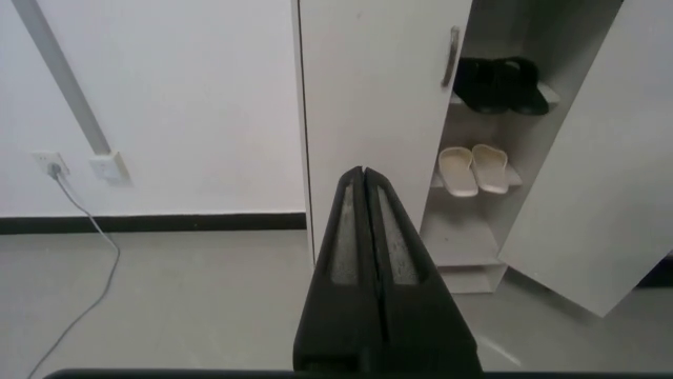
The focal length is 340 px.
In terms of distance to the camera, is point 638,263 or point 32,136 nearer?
point 638,263

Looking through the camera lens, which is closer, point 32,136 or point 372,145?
point 372,145

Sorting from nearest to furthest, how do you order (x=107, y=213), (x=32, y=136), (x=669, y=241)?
(x=669, y=241)
(x=32, y=136)
(x=107, y=213)

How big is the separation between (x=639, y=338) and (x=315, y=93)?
1008 millimetres

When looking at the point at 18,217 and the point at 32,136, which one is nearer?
the point at 32,136

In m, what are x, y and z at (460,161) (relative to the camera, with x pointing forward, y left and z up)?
(0.789, -0.288, 0.073)

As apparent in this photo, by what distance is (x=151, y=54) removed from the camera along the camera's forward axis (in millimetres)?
749

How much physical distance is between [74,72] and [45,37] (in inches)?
3.07

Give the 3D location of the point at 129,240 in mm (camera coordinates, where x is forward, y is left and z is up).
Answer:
(1064, 632, -146)

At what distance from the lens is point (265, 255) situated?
40.29 inches

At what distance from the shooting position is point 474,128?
0.89 metres

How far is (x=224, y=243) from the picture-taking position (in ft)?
3.45

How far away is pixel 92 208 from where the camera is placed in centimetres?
102.8

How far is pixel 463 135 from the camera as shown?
2.907ft

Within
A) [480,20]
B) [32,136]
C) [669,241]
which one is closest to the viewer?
[669,241]

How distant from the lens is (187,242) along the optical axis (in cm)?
105.6

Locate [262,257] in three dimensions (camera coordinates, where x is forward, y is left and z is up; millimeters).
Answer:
(1017, 212, -188)

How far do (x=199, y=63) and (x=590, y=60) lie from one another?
744 mm

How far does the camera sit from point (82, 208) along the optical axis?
102.2 cm

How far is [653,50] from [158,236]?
1208mm

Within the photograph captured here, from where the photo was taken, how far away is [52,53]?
0.73 meters

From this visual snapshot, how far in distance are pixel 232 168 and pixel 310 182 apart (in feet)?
1.32

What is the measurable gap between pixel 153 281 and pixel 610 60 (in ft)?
3.68
